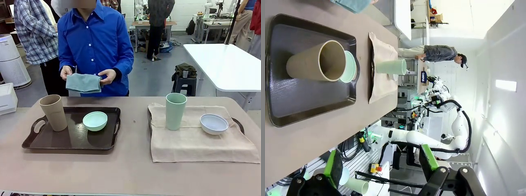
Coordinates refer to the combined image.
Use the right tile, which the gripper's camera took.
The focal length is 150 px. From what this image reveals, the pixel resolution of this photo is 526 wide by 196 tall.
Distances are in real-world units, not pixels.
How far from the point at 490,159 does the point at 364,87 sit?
343.3 centimetres

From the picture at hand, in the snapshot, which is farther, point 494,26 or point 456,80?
point 456,80

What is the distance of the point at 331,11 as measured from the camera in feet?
1.459

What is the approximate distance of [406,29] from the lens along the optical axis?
1449mm

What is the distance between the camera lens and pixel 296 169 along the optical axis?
356 mm

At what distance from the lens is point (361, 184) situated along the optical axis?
73.5cm

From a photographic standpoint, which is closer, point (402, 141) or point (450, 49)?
point (402, 141)

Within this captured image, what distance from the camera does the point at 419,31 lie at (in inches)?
141.71

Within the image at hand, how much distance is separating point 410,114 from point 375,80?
1.822 metres

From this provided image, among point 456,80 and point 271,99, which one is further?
point 456,80

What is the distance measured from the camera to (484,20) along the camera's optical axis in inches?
145.57

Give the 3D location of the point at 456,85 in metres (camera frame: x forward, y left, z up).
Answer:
(5.101, -2.380, 0.592)

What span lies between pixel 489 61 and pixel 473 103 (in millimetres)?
1869

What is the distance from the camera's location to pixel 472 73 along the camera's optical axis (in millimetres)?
4785

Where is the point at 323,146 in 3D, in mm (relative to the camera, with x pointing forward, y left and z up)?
(479, 249, -163)

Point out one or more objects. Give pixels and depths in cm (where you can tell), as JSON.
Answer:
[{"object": "tan cup", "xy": [322, 61]}, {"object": "tray", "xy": [289, 102], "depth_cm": 34.0}]

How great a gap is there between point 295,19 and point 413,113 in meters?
2.440

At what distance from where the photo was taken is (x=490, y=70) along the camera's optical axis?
3.431m
